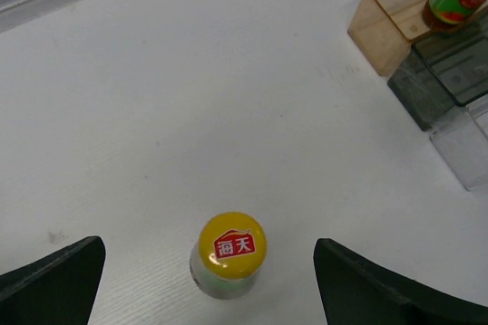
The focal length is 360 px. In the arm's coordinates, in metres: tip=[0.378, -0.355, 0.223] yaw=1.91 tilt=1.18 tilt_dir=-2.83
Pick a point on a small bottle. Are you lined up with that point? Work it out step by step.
Small bottle: pixel (232, 244)
Where the gripper would land if lowered vertically: (207, 252)
Offset right in the image ≈ 0.011 m
Offset up in the image ≈ 0.004 m
Image right, in the arm's axes = (cos(yaw), sin(yaw)) = (cos(1.91), sin(1.91)) = (-0.333, 0.943)
Image up, in the arm's axes = (-sin(yaw), cos(yaw)) = (-0.943, -0.333)
Move = offset right × image right + offset up × image up = 0.011 × (-0.333, 0.943) + 0.004 × (-0.943, -0.333) = (-0.007, 0.009) m
Goal = tip + move = (0.378, -0.355) + (-0.007, 0.009) = (0.371, -0.346) m
Distance to move = √((-0.007)² + 0.009²) = 0.011 m
Lined up (within 0.02 m)? 0.011 < 0.02, so yes
